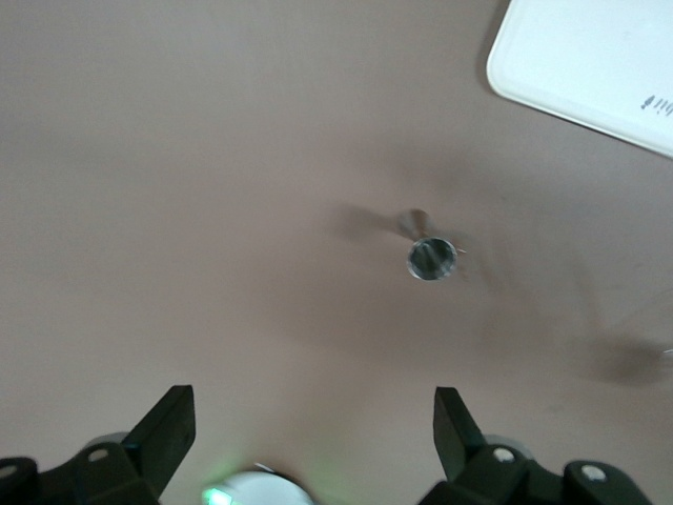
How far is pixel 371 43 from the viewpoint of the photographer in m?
0.434

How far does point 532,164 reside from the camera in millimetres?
483

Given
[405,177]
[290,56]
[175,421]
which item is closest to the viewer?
[175,421]

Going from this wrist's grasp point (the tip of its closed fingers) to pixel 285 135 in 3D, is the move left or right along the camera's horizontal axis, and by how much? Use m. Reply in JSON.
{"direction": "left", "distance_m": 0.052}

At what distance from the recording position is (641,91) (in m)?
0.453

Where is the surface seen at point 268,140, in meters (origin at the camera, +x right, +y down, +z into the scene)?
(-0.082, -0.134, 0.470)

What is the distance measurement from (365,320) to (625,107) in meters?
0.400

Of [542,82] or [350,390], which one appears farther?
[350,390]

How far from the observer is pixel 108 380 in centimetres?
59.5

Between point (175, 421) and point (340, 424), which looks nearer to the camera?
point (175, 421)

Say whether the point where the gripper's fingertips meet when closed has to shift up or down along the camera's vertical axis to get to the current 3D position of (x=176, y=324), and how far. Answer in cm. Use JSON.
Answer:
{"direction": "down", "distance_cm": 3.1}

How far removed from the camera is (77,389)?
0.601 m

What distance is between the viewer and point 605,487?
0.091 m

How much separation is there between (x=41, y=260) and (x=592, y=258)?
71.6 centimetres

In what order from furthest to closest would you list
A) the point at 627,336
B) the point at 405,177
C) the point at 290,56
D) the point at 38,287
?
the point at 627,336 > the point at 38,287 > the point at 405,177 > the point at 290,56

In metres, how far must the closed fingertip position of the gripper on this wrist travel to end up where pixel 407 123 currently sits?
0.380

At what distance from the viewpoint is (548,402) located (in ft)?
2.029

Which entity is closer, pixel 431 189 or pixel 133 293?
pixel 431 189

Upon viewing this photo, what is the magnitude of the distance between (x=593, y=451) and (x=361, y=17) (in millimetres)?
728

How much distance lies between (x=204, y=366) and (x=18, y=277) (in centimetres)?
26.8

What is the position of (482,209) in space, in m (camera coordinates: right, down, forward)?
(0.176, -0.058, 0.504)

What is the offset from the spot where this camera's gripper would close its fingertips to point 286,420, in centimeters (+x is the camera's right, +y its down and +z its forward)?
(-7.2, 19.0, 46.3)

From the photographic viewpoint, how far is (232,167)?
48.2 cm

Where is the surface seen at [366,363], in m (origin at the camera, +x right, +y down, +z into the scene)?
(0.038, 0.154, 0.589)

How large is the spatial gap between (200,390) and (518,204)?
513 mm

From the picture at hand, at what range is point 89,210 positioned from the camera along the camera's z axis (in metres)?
0.499

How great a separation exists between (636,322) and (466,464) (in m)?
0.593
